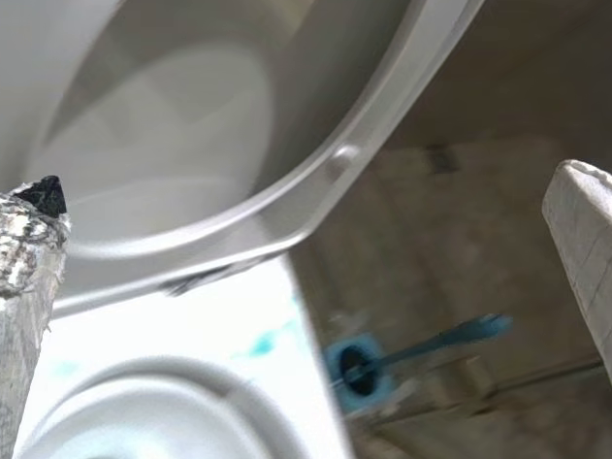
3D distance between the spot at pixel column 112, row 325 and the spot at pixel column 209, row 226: 11cm
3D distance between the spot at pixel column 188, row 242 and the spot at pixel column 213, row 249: 4cm
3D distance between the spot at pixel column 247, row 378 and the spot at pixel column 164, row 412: 8cm
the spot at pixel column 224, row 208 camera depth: 50cm
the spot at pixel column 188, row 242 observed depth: 49cm
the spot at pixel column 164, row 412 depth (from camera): 49cm
